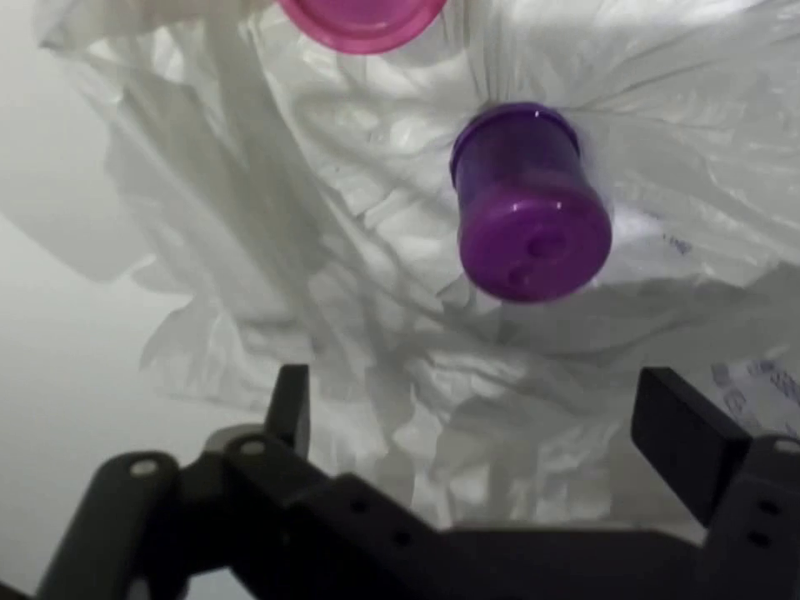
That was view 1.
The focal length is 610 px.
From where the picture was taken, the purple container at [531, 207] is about 178 mm away.
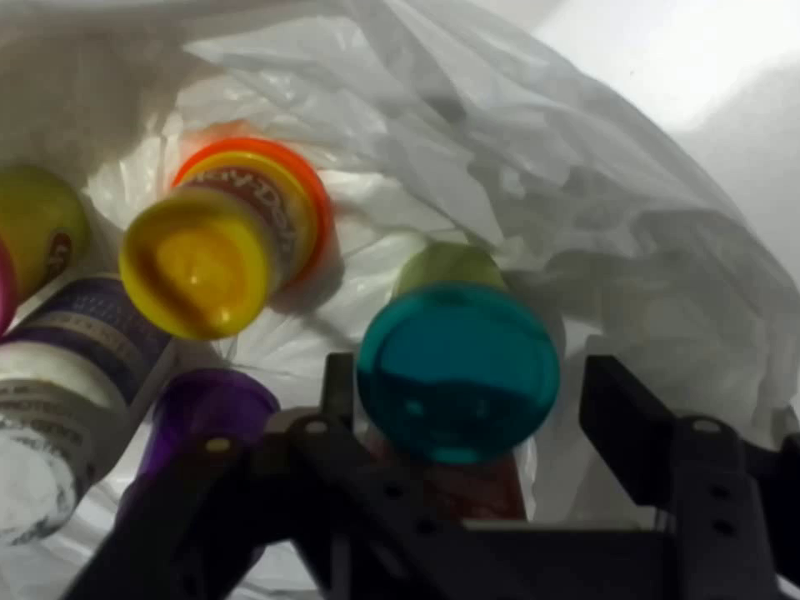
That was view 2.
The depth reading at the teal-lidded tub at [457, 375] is 150 mm.
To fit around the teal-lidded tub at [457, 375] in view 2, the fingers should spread 49 mm.
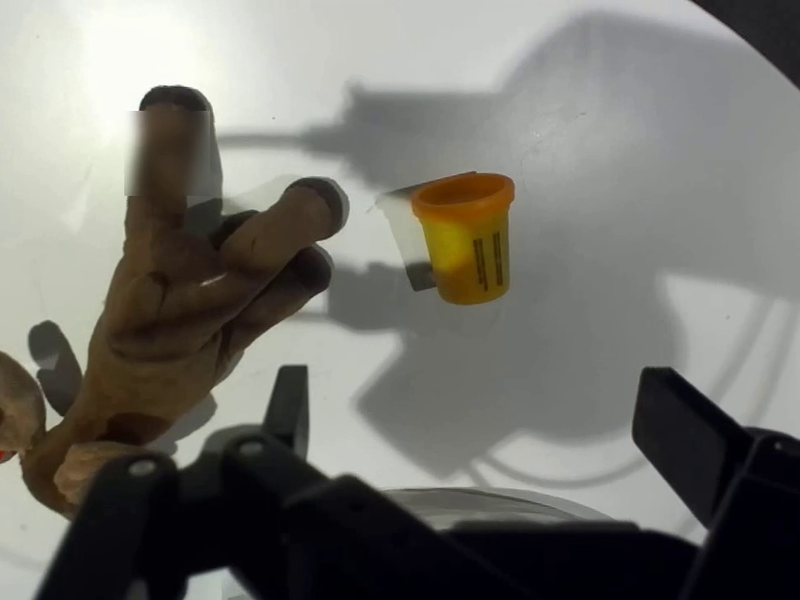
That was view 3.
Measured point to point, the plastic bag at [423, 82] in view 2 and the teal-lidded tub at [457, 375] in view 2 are 69 mm apart.
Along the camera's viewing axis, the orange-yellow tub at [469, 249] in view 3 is 296 mm out.
